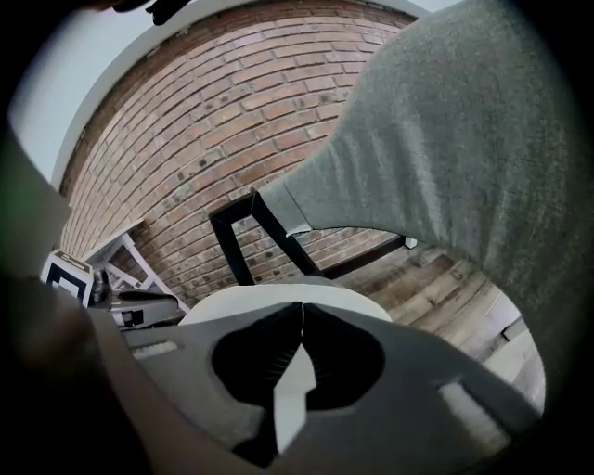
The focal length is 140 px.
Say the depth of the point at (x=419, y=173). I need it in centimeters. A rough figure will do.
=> Approx. 12 centimeters.
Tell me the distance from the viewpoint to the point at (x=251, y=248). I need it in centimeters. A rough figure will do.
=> Approx. 61 centimeters.
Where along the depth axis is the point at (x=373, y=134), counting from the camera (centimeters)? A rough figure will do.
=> Approx. 14 centimeters.
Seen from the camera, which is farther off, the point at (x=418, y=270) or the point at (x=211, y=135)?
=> The point at (x=418, y=270).
